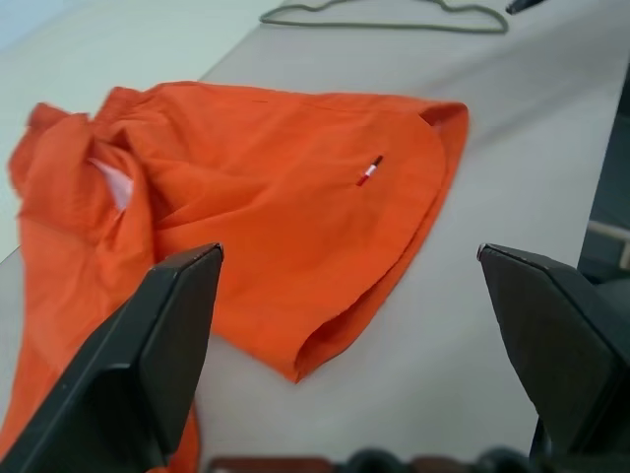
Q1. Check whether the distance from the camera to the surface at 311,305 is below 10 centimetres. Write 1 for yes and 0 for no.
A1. 0

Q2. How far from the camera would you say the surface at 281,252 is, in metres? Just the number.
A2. 0.246

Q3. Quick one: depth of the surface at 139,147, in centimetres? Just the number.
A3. 30.3

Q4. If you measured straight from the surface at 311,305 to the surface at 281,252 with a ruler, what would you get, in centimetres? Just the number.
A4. 4.3

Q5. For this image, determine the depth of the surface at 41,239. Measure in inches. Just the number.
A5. 10.3

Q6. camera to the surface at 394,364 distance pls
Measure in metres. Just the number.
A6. 0.196

